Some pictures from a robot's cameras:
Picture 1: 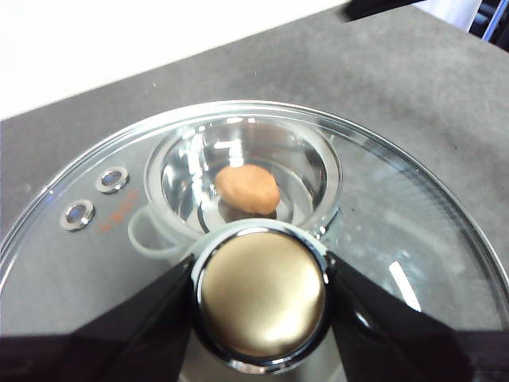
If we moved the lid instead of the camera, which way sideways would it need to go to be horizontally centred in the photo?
left
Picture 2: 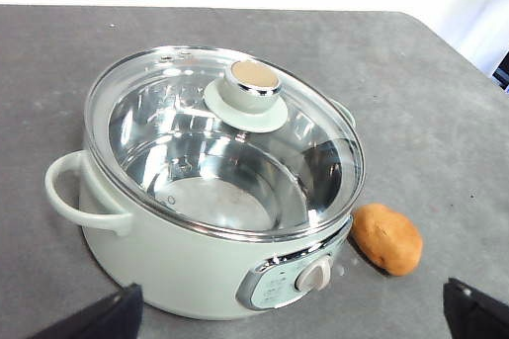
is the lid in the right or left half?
left
